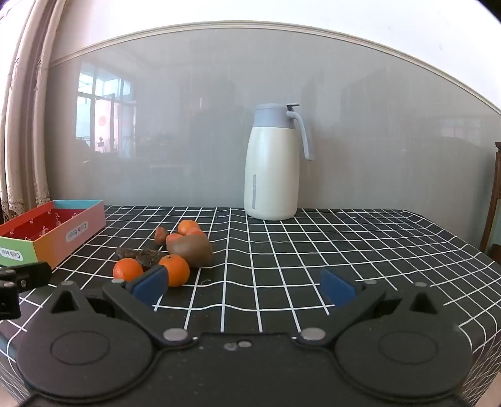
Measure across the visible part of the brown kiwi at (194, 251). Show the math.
Physical size ~ 6.0 cm
Edge pixels: (168, 251), (212, 251)
Size in the image = 212 - 168 = 44 px
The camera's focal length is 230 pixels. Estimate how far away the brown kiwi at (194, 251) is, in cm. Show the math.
Depth = focal length * physical size / size in the image = 230 * 6.0 / 44 = 31.4 cm
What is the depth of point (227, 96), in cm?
55.7
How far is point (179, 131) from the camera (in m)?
0.578
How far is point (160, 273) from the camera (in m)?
0.115
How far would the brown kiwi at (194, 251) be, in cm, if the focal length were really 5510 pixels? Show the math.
Depth = focal length * physical size / size in the image = 5510 * 6.0 / 44 = 751.4 cm
